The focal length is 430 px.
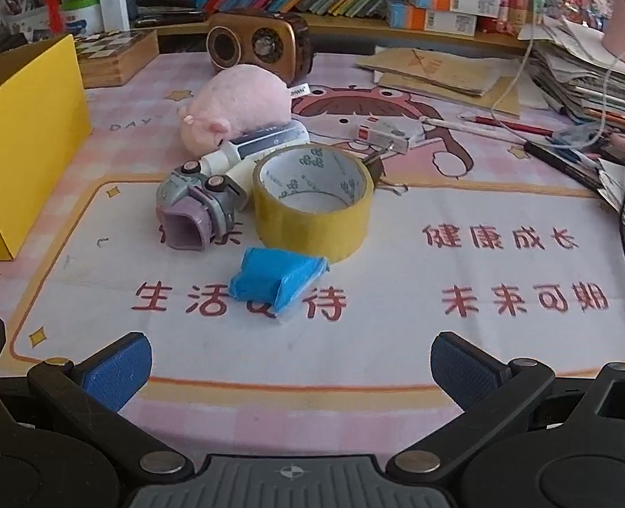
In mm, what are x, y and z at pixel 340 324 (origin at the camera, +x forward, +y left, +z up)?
(259, -17, -42)

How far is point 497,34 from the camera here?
0.640 m

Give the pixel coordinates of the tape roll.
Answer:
[311,201]

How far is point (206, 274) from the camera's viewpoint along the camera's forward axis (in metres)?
0.284

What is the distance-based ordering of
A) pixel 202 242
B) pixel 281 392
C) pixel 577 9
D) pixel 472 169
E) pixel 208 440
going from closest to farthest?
1. pixel 208 440
2. pixel 281 392
3. pixel 202 242
4. pixel 472 169
5. pixel 577 9

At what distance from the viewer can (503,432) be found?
66 millimetres

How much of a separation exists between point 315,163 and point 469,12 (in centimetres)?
48.2

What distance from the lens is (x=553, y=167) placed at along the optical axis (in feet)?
1.322

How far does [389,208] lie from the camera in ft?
1.118

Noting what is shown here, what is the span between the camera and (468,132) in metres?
0.445

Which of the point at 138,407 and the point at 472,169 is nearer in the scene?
the point at 138,407

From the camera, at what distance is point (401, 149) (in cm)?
40.1

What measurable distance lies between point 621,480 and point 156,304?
26.2 cm

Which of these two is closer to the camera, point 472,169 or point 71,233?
point 71,233

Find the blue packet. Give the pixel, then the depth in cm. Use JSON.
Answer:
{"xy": [277, 278], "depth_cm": 24.8}

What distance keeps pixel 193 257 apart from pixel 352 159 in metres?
0.135

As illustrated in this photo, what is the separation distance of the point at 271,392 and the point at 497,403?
168 millimetres

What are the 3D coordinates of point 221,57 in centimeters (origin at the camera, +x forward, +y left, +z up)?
(51.9, 11.8, 25.7)

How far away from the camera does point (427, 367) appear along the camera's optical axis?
0.779 ft
